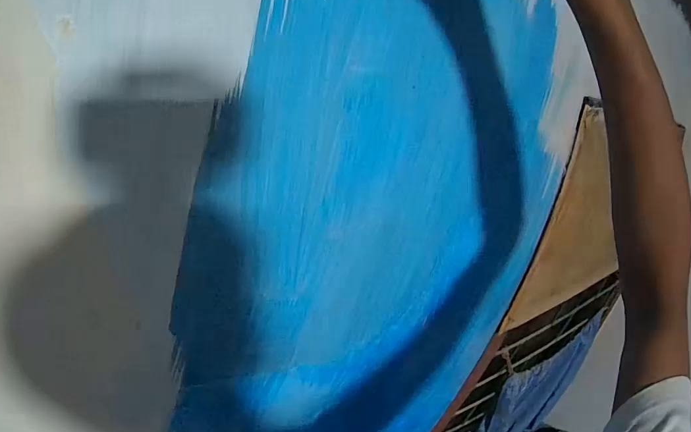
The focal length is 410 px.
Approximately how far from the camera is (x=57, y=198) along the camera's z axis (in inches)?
9.38

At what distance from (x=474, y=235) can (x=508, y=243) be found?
0.291ft

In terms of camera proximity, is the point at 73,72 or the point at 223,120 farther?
the point at 223,120

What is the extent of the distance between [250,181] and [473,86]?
0.773 feet

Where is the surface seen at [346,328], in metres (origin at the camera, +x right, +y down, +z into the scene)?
(0.005, 0.128, 0.457)

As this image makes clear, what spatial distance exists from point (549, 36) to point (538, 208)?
0.237 m

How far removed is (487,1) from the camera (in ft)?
1.102

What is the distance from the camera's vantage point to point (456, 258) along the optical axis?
1.610 feet

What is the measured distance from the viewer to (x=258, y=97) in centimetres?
27.8

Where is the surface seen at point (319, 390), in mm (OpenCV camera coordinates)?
(-24, 232, 504)

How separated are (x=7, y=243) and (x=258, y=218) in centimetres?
20.8

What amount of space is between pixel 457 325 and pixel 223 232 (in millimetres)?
413

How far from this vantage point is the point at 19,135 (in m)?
0.204

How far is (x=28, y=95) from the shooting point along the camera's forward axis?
19.5cm

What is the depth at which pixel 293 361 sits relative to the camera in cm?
44.7

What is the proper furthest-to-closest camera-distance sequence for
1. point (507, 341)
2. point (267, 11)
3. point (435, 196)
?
point (507, 341)
point (435, 196)
point (267, 11)

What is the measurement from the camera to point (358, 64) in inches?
11.97

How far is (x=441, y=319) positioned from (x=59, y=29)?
21.68 inches

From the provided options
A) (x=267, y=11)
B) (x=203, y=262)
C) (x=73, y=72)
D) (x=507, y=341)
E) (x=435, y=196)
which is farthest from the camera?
(x=507, y=341)

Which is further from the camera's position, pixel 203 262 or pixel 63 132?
pixel 203 262

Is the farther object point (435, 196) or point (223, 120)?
point (435, 196)

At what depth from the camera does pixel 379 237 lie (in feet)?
1.327

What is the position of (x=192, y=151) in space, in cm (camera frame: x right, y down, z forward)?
(-10.9, -4.6, 27.4)
